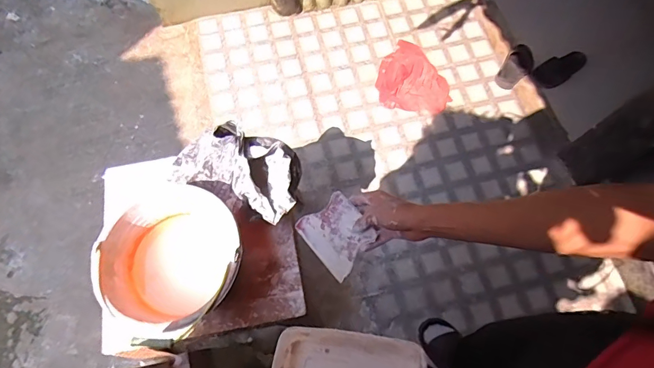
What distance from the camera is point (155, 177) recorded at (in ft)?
3.14

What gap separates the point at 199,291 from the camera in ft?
2.81

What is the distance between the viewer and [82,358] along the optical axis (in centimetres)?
128.0

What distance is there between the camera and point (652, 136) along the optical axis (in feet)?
3.63

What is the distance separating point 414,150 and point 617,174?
2.110 ft

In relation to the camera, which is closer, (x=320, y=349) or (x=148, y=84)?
(x=320, y=349)

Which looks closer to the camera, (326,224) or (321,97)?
(326,224)

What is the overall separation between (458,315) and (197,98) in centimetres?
122.4

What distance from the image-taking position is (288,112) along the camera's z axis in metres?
1.61

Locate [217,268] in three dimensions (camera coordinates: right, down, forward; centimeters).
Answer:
(-22.6, 17.3, 84.2)

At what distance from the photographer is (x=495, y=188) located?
59.16 inches

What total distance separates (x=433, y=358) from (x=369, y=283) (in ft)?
0.97

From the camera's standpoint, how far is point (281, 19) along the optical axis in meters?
1.70

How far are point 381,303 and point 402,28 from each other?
112.0 centimetres

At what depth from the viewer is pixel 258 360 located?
1.30 metres

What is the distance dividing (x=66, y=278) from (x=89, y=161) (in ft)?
1.36

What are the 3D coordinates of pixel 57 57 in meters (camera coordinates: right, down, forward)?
(-1.071, -0.502, 1.621)

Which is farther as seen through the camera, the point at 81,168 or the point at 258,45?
the point at 258,45

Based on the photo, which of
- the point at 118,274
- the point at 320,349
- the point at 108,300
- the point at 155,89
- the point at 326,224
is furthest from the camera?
the point at 155,89

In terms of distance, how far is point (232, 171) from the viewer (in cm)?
90.7

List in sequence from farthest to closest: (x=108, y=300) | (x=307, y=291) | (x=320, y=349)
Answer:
(x=307, y=291), (x=108, y=300), (x=320, y=349)

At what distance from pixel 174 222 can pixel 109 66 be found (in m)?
1.05

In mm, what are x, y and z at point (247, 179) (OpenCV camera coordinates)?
(-171, -10, 885)
